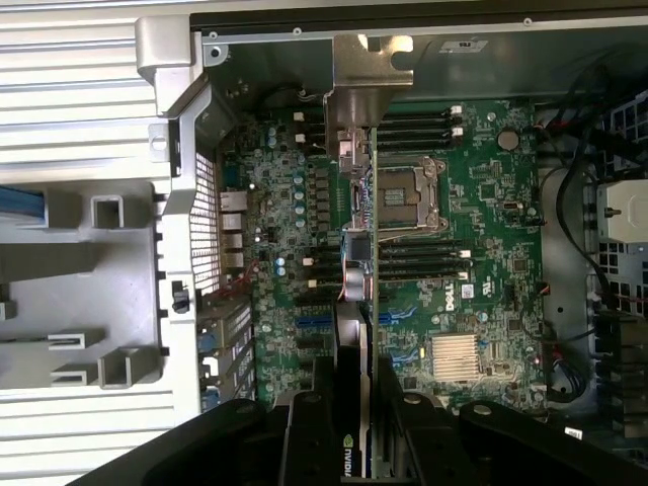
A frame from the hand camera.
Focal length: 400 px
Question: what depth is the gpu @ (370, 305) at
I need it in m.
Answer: The gpu @ (370, 305) appears at a camera distance of 0.157 m.

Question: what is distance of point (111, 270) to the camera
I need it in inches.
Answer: The z-distance from the camera to point (111, 270) is 15.8 in.

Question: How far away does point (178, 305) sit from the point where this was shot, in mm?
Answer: The distance between the lens and point (178, 305) is 237 mm.

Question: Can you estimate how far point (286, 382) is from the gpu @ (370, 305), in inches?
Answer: Measured in 3D, the distance from the gpu @ (370, 305) to point (286, 382) is 10.3 in.

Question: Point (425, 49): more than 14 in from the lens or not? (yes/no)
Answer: no

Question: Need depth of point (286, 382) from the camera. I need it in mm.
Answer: Measured from the camera, point (286, 382) is 389 mm away.

